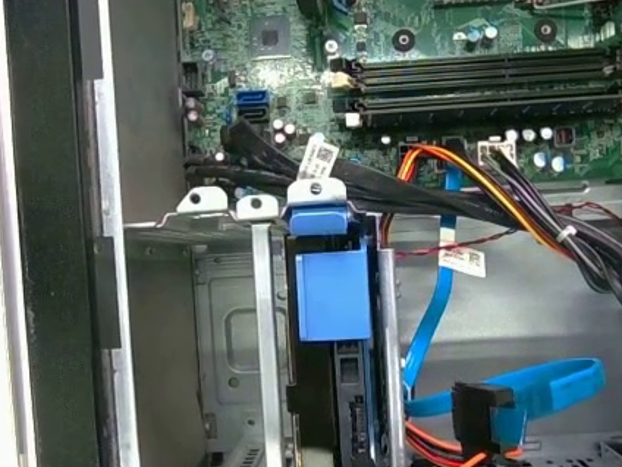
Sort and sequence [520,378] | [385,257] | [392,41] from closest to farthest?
[385,257]
[520,378]
[392,41]

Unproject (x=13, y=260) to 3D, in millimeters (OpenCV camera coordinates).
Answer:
(-174, 16, 345)

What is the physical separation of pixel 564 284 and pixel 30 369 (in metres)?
0.27

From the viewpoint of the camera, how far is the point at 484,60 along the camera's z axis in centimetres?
30.7

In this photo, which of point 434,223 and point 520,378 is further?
point 434,223

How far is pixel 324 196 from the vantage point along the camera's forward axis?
171mm

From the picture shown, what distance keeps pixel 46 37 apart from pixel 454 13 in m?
0.22

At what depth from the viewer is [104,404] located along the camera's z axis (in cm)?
16.3

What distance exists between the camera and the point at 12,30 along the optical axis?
0.17m

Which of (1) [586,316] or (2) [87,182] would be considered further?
(1) [586,316]

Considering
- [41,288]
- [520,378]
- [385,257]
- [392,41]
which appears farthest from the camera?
[392,41]

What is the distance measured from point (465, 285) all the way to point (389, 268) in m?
0.16

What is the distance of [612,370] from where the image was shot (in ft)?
1.04

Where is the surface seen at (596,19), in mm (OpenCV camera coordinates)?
(151, -113, 308)

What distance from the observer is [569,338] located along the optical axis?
12.54 inches

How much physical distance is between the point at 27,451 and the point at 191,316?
13.4 centimetres

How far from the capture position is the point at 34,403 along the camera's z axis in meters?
0.16

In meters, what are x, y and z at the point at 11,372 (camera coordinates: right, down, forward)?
(-0.177, 0.082, 0.343)

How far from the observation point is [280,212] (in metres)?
0.17

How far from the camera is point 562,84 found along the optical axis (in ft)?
1.00

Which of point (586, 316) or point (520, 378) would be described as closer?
point (520, 378)

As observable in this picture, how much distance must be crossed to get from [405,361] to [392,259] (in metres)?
0.09

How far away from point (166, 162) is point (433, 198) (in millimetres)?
124
